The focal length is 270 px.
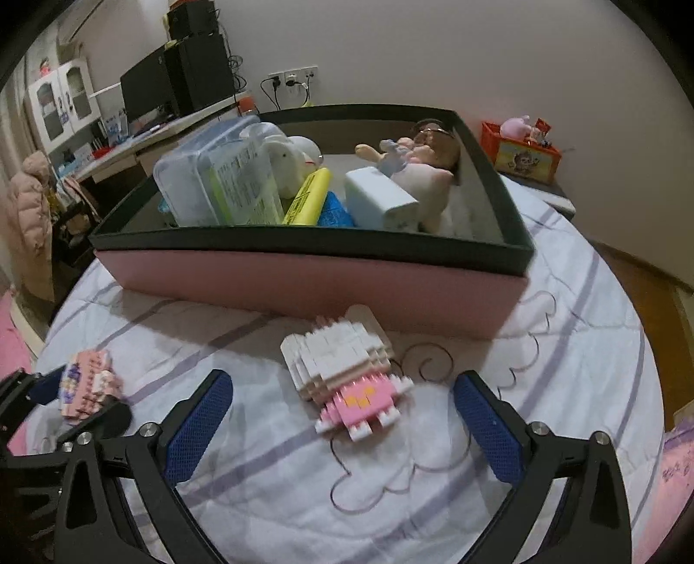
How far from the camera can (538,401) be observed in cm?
9.4

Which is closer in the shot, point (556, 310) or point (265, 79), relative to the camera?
point (556, 310)

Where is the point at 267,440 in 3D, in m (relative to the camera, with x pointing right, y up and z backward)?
(-0.032, -0.062, -0.102)

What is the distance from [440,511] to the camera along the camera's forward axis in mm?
75

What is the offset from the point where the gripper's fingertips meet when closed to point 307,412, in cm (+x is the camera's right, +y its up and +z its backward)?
(-1.6, -1.4, 2.0)

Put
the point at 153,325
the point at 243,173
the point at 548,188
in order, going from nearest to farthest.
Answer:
the point at 243,173 → the point at 153,325 → the point at 548,188

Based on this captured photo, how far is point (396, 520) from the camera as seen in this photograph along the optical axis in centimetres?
7.5

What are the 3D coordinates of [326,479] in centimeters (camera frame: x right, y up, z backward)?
(-0.6, -7.3, -9.0)

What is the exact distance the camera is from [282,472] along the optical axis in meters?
0.09

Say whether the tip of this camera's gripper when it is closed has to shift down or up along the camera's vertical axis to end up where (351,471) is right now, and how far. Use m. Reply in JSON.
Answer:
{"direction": "down", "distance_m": 0.033}

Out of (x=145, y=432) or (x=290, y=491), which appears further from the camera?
(x=290, y=491)

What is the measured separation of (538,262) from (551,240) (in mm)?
38

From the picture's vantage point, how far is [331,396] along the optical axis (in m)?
0.10

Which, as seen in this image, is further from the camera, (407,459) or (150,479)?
(407,459)

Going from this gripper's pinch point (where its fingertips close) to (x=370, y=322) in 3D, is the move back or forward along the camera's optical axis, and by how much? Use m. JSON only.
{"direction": "back", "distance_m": 0.019}

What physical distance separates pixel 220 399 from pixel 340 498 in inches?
2.51

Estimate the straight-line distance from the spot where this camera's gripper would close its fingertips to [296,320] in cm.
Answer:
3.6

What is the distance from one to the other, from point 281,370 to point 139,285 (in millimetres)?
134

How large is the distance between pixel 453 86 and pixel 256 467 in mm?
1289

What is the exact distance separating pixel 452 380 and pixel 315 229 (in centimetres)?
8.7

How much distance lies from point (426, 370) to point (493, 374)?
3.4cm

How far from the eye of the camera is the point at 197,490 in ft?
0.28

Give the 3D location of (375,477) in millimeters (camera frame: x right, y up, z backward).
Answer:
(14, -71, -88)

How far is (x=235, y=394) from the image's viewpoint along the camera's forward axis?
116 mm

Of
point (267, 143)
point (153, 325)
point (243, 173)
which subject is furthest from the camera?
point (267, 143)

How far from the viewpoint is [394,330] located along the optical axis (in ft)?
0.42

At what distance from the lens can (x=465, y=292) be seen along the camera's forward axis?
0.10 m
